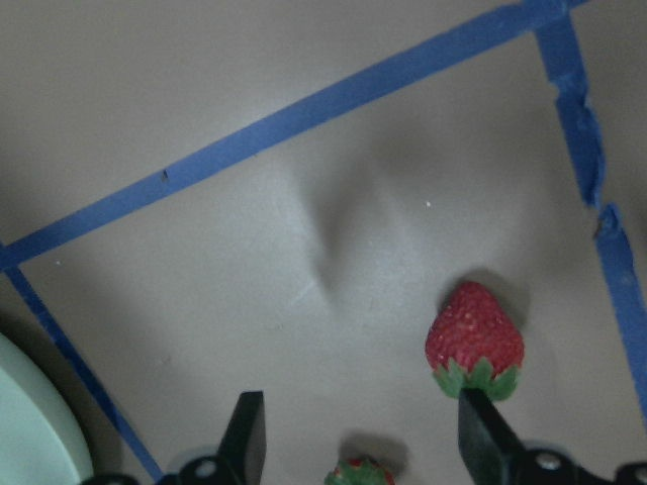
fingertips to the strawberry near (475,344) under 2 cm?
nope
